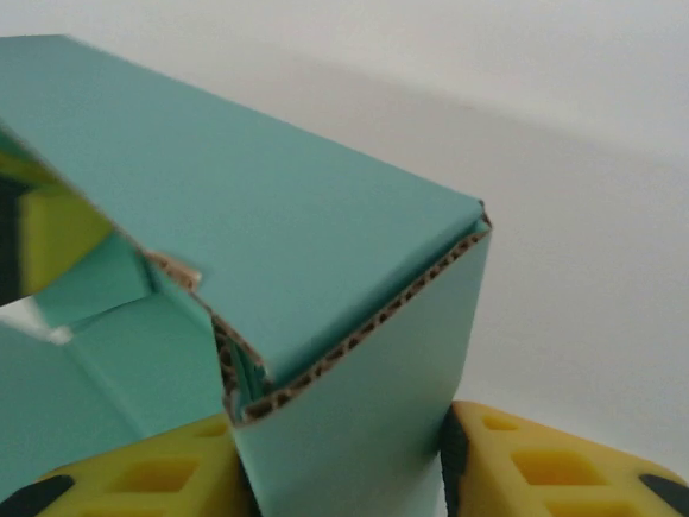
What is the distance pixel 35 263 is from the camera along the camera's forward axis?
0.134 meters

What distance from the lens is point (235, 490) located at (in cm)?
7.1

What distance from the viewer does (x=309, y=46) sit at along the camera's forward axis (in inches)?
12.88

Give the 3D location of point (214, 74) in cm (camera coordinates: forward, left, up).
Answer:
(33.7, 9.5, 13.5)

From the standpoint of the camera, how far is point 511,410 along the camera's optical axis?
0.688ft

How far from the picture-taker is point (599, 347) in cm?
21.2

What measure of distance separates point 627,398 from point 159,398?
7.57 inches

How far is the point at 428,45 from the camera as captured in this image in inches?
11.99

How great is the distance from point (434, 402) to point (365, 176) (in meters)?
0.041

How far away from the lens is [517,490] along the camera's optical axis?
0.200 ft

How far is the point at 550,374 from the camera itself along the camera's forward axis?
21.2cm

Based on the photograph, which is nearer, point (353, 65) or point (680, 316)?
point (680, 316)

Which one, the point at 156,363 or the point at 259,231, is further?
the point at 156,363

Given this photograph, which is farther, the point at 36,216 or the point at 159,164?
the point at 36,216

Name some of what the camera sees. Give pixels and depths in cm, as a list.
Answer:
- folded-up corner wall (361,442): 6.9 cm

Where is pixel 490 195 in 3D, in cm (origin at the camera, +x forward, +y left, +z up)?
(25.3, -8.0, 3.5)

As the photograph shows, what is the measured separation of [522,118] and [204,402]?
0.229 metres

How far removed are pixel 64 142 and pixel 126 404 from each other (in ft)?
0.338
